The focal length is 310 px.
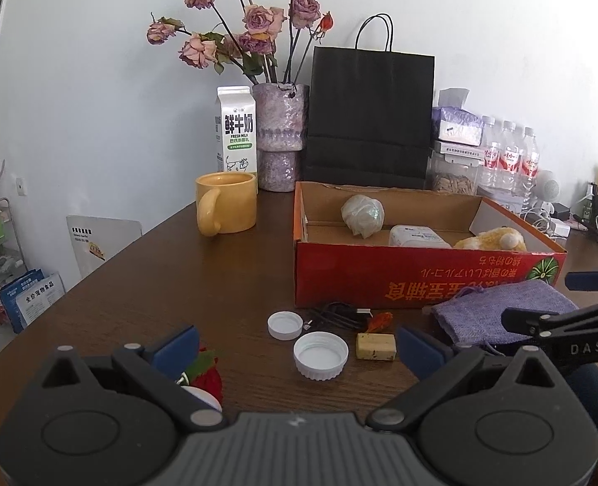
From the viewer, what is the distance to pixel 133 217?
922mm

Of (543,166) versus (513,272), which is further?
(543,166)

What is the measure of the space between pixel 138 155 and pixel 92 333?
75.0cm

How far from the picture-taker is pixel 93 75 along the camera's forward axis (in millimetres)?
744

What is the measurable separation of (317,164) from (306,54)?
0.27 m

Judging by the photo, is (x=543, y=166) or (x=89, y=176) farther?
(x=89, y=176)

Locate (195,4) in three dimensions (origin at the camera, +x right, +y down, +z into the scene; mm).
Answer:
(-209, -486, 466)

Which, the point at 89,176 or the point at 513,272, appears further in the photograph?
the point at 89,176

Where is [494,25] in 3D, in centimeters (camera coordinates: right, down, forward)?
(47.9, -53.9, 50.2)

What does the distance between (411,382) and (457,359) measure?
0.15m

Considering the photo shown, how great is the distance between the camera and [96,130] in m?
0.82

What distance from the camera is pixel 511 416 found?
4.8 centimetres

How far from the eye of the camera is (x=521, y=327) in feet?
0.56

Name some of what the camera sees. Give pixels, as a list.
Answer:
- cable [335, 315]

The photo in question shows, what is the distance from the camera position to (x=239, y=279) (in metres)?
0.34

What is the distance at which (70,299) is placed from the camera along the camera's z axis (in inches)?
10.98

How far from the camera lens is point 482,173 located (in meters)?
0.61

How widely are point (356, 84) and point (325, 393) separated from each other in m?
0.57
